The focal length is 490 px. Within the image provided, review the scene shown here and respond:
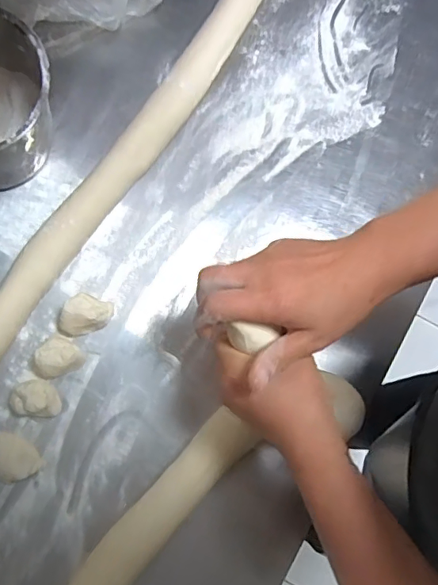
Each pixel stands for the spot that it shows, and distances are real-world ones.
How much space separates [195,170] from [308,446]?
0.35 metres

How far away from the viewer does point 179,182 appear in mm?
574

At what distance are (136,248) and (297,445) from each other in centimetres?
29.1

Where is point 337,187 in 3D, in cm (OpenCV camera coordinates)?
(13.6, -12.3, 60.0)

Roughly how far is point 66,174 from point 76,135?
0.05 meters

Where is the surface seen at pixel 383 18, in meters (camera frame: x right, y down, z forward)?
(0.204, -0.345, 0.659)

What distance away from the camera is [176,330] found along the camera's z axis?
0.54 meters

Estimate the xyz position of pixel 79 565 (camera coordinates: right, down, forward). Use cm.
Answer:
(-13.6, 26.5, 45.1)

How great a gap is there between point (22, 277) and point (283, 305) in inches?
11.04

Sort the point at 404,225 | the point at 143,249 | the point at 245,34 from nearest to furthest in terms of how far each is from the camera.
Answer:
the point at 404,225
the point at 143,249
the point at 245,34

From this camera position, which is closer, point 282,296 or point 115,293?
point 282,296

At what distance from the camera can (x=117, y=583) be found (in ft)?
1.45

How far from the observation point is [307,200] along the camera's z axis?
1.947 ft

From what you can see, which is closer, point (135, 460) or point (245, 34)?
point (135, 460)

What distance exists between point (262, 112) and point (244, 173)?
82 millimetres

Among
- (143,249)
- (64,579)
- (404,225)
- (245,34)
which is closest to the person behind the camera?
(404,225)

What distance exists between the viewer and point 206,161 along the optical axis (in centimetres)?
58.7

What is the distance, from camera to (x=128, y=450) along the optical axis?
1.635 ft

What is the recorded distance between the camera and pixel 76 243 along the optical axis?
0.50 metres

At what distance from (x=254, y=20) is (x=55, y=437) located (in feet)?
1.83

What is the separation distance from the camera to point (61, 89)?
0.57 metres

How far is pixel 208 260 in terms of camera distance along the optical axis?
56.5 centimetres

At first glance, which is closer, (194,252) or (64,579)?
(64,579)
